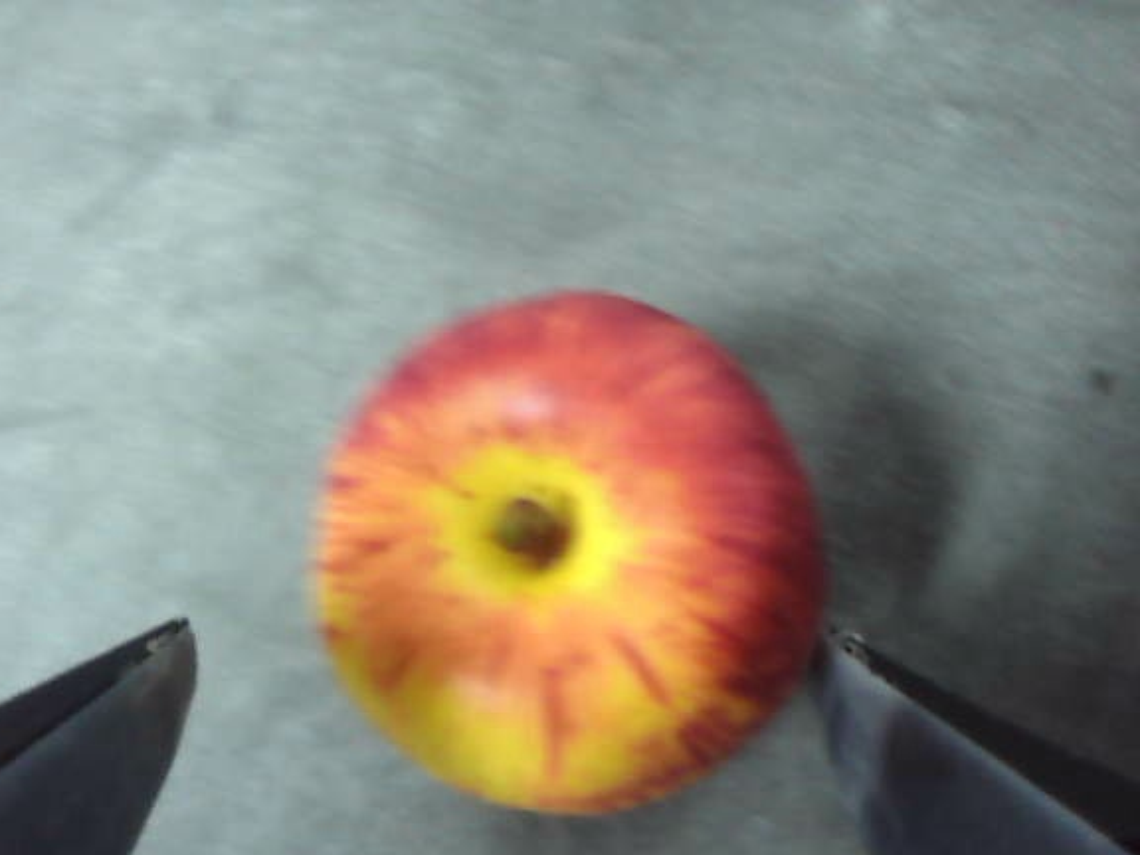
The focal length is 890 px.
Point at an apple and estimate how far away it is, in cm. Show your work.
Pixel: (570, 559)
Opposite edges: (390, 377), (748, 735)
Apparent span = √((748 − 390)² + (735 − 377)²) = 506 px
Actual span ≈ 6.3 cm
Distance from the camera = focal length × actual span / apparent span = 890 × 6.3 / 506 = 11.1 cm
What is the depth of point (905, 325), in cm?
15.7
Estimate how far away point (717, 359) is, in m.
0.107
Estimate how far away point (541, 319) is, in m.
0.111
